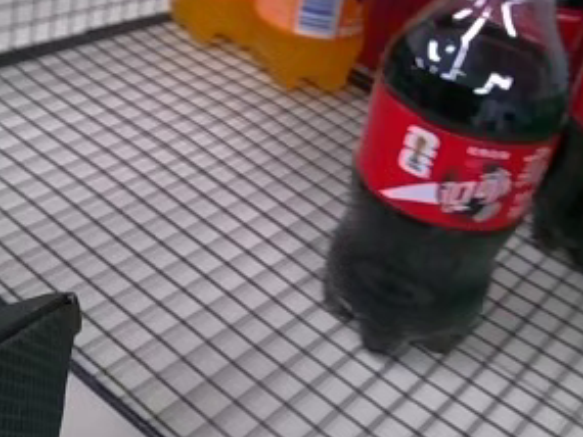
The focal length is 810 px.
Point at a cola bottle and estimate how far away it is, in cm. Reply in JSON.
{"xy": [461, 150], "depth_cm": 23.9}
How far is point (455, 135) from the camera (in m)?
0.238
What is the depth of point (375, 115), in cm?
25.5
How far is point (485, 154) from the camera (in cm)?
23.9
